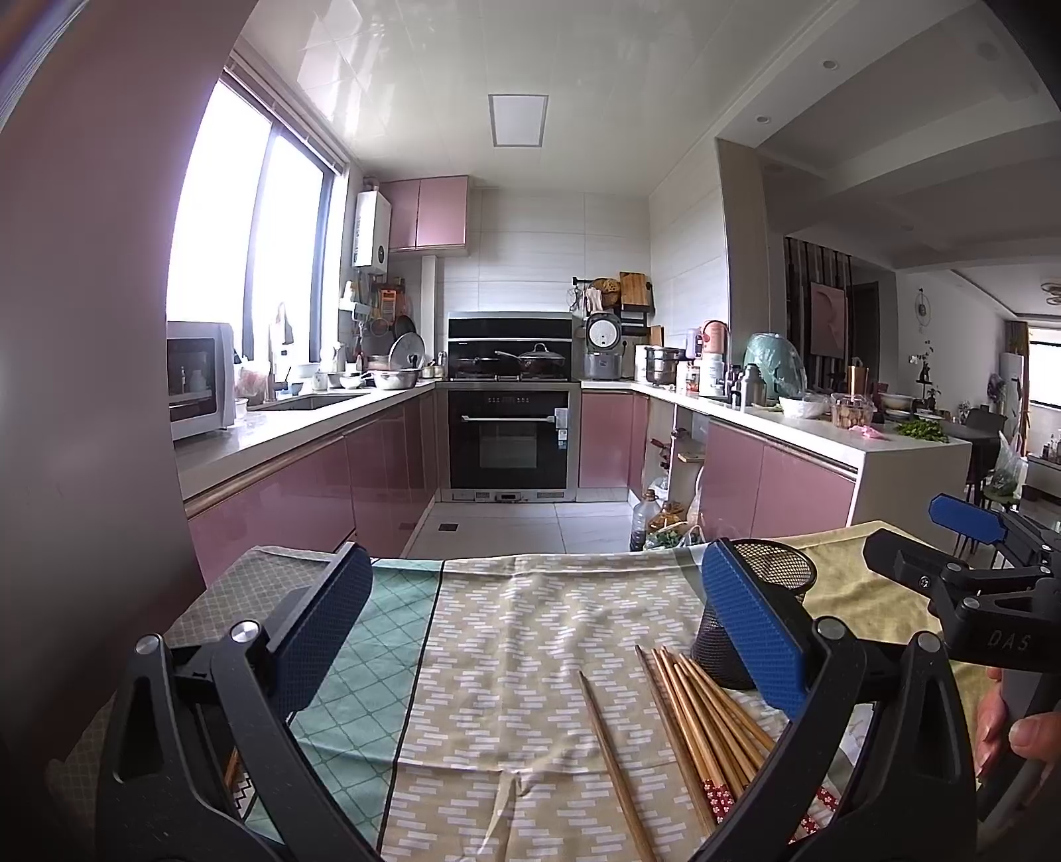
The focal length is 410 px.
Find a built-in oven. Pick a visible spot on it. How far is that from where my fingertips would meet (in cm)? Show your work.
Where the fingertips would meet: at (535, 535), depth ≈ 13.1 cm
Built-in oven: at (514, 438), depth ≈ 255.7 cm
Forward = object depth - fingertip depth = 255.7 - 13.1 = 242.6 cm
Right of the fingertips ≈ -13.5 cm
Down from the fingertips ≈ 2.7 cm
Straight-line distance = √(forward² + right² + down²) = √(242.6² + (-13.5)² + 2.7²) = 243.0 cm
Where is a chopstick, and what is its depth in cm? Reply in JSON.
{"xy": [617, 773], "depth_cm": 17.7}
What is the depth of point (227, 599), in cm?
30.7
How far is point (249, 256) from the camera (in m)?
1.368
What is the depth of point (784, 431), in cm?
95.3
